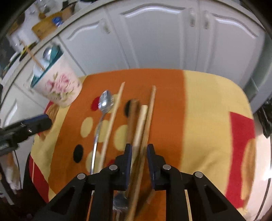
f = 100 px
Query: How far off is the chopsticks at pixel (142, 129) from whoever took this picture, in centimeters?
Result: Approx. 14.9 cm.
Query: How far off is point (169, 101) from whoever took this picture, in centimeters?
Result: Approx. 16.2 cm.
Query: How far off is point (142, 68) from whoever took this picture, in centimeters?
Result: Approx. 21.6 cm.
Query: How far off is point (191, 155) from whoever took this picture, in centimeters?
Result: Approx. 11.9 cm.
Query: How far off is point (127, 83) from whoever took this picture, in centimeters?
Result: Approx. 20.5 cm.
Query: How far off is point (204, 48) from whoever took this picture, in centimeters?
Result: Approx. 36.8 cm.
